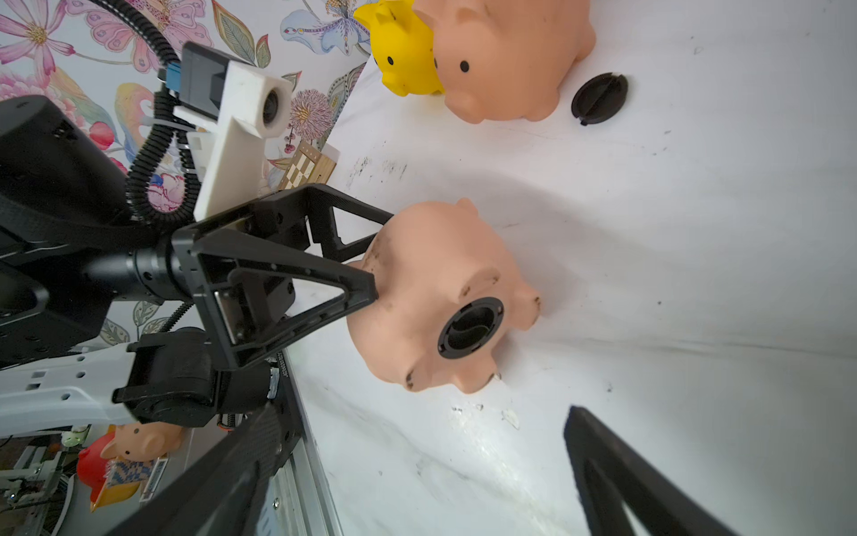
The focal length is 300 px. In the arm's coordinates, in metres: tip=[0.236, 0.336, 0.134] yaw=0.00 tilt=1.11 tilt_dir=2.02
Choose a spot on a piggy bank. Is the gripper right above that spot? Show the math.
Piggy bank: at (453, 291)
Going straight down, the gripper lands at: (554, 427)
Error right in the image ≈ -0.001 m
Error up in the image ≈ 0.050 m
Image right, in the arm's axes = (cos(yaw), sin(yaw)) = (cos(0.00), sin(0.00)) = (1.000, 0.000)
Image up, in the arm's axes = (-sin(yaw), cos(yaw)) = (0.000, 1.000)
Move = error right · image right + error up · image up = -0.001 · (1.000, 0.000) + 0.050 · (0.000, 1.000) = (-0.001, 0.050) m
Target = tip + move = (0.236, 0.336) + (-0.001, 0.050) = (0.235, 0.386) m
Distance to move = √((-0.001)² + 0.050²) = 0.050 m
Lined up (within 0.02 m)? 0.050 ≥ 0.02, so no
